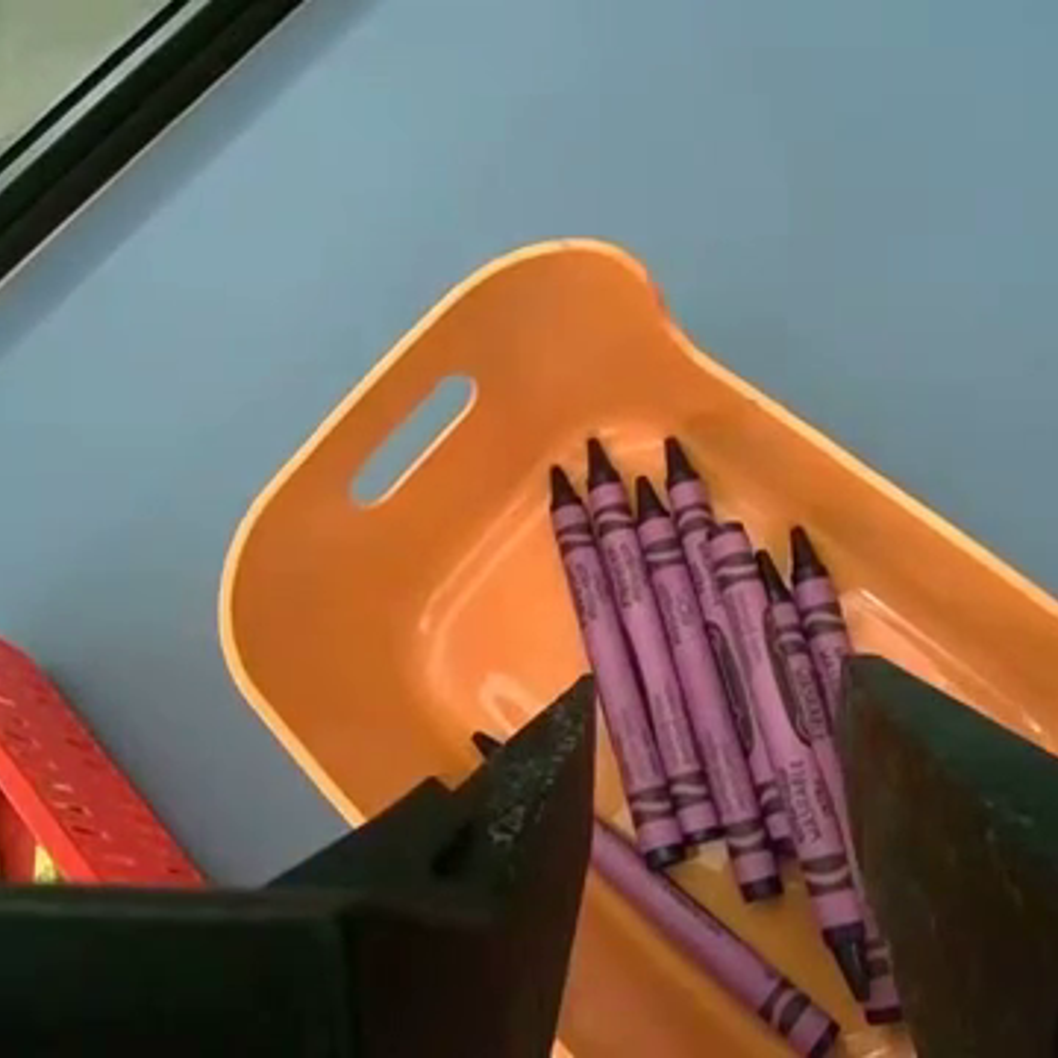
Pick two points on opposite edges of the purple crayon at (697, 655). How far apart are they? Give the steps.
True size ~ 9.0 cm
Opposite edges: (646, 479), (767, 897)
Apparent size = sqrt((767 - 646)**2 + (897 - 479)**2) = 435 px
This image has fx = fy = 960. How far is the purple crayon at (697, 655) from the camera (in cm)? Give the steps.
Distance = focal length * true size / apparent size = 960 * 9.0 / 435 = 19.9 cm
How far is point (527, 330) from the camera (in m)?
0.20
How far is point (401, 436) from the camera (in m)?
0.23
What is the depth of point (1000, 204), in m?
0.23
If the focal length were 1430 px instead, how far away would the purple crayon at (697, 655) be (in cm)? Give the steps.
Distance = focal length * true size / apparent size = 1430 * 9.0 / 435 = 29.6 cm
